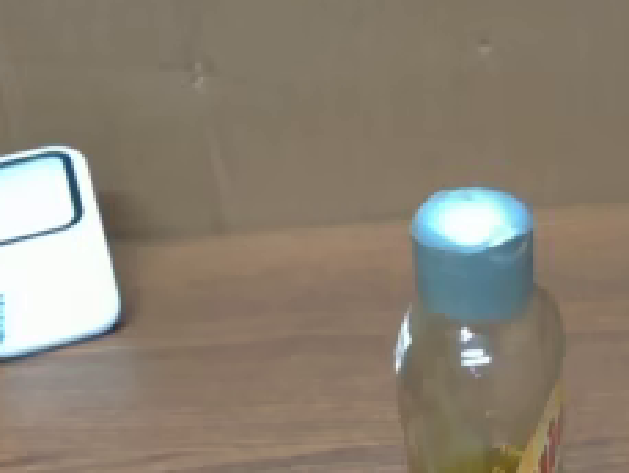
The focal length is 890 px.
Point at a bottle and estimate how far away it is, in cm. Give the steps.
Pixel: (484, 336)
Edge pixels: (407, 452), (558, 448)
Span in the image = sqrt((558 - 407)**2 + (452 - 448)**2) = 151 px
Real span ~ 4.1 cm
Distance from the camera = focal length * real span / span in the image = 890 * 4.1 / 151 = 24.2 cm
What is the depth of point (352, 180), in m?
0.628
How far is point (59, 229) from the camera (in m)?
0.534
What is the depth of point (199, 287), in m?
0.585
